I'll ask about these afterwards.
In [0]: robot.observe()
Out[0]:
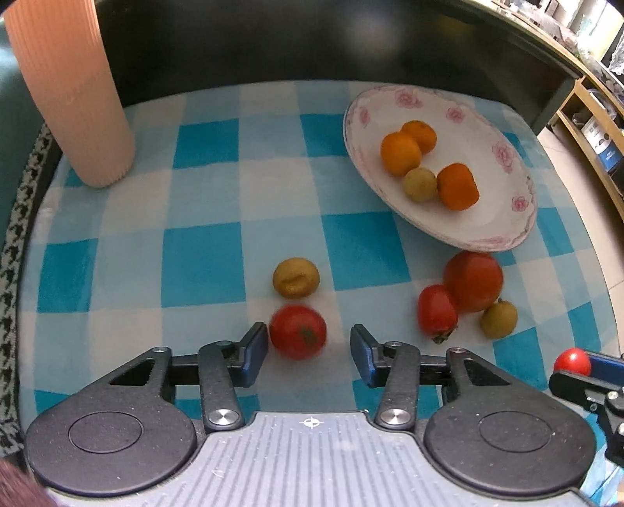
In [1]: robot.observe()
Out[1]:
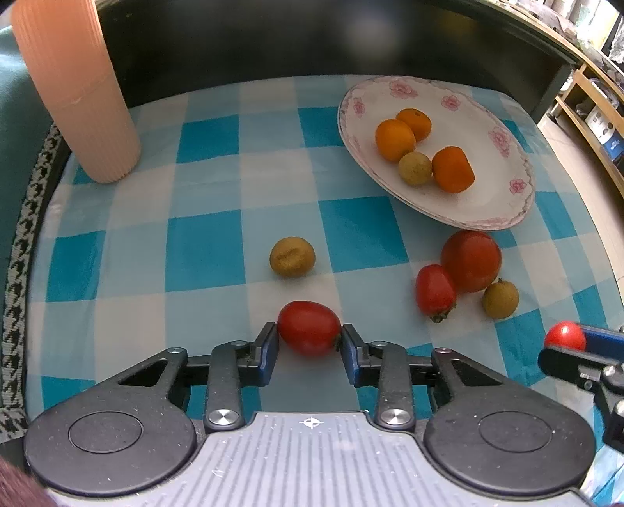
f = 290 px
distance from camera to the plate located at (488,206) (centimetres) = 20.8
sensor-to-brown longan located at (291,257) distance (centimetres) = 17.0
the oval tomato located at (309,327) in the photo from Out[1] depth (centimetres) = 14.0
